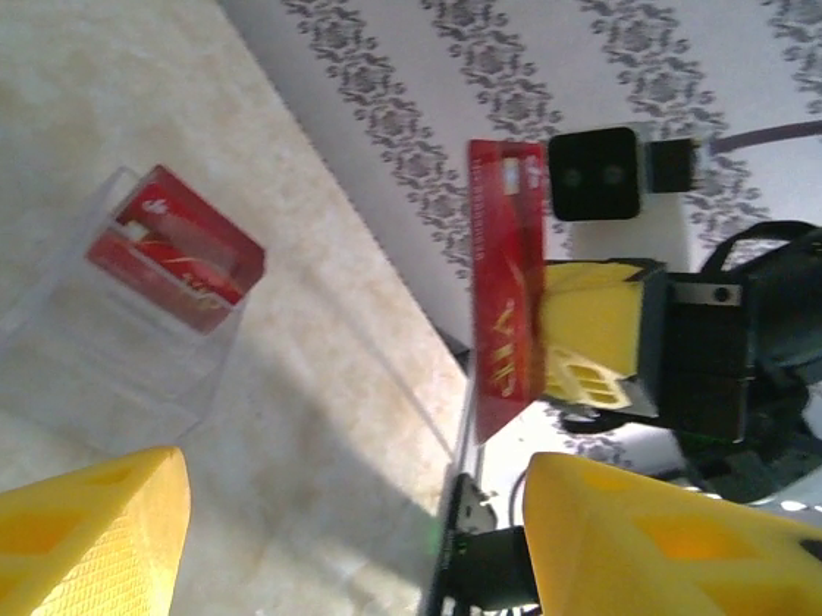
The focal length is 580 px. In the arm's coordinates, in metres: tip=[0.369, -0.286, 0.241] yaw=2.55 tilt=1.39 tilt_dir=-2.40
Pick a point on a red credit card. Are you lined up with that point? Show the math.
Red credit card: at (505, 169)
Where the gripper would land if lowered straight down: below the image
Error right in the image ~ 0.033 m
Error up in the image ~ 0.101 m
Image right, in the arm's axes = (cos(yaw), sin(yaw)) = (cos(2.55), sin(2.55)) = (-0.830, 0.558)
Image up, in the arm's axes = (-sin(yaw), cos(yaw)) = (-0.558, -0.830)
Move = error right * image right + error up * image up = 0.033 * (-0.830, 0.558) + 0.101 * (-0.558, -0.830) = (-0.084, -0.065) m
Goal = tip + move = (0.369, -0.286) + (-0.084, -0.065) = (0.285, -0.351) m
Length of the move = sqrt((-0.084)**2 + (-0.065)**2) = 0.106 m
Lined up (within 0.02 m)? 0.106 >= 0.02, so no
